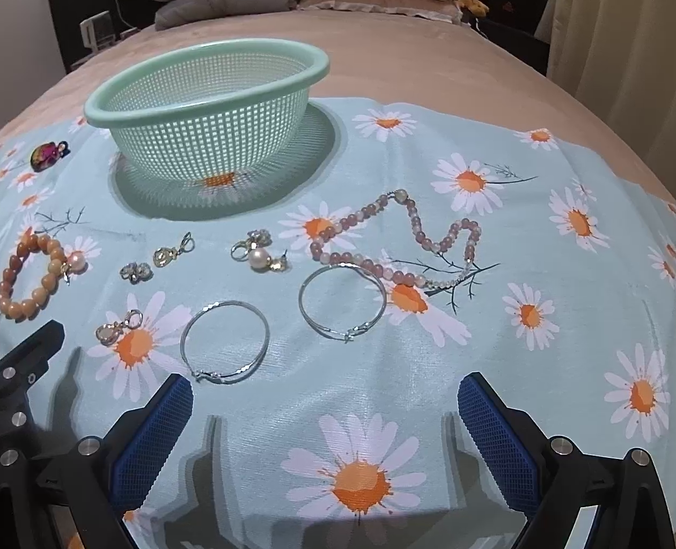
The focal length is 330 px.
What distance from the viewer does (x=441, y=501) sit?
11.1 cm

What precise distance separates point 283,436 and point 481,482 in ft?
0.301

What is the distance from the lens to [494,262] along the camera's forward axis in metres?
0.194

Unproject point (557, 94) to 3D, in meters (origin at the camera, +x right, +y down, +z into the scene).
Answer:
(0.483, -0.395, 0.523)

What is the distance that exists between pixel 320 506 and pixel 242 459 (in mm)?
39

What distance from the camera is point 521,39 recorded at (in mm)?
1105

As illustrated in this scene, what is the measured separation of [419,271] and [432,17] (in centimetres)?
134.0

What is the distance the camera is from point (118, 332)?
15.2 cm

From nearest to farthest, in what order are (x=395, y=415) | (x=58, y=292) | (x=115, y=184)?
(x=395, y=415) < (x=58, y=292) < (x=115, y=184)

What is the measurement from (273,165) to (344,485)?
0.748ft

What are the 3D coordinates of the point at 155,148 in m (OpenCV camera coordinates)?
(-0.121, -0.086, 0.186)

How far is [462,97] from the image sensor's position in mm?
367

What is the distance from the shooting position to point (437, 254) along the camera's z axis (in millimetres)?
198

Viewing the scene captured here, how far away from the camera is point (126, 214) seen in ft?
0.697

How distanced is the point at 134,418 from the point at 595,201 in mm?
365

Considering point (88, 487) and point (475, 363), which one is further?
point (475, 363)

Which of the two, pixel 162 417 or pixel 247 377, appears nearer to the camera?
pixel 162 417

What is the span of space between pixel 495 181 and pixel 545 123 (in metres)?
0.232

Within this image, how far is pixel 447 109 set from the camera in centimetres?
33.3

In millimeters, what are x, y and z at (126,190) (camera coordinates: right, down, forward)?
(-176, -73, 230)

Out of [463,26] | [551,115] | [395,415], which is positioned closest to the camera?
[395,415]

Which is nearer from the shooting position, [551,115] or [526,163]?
[526,163]

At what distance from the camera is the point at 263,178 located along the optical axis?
0.244 metres
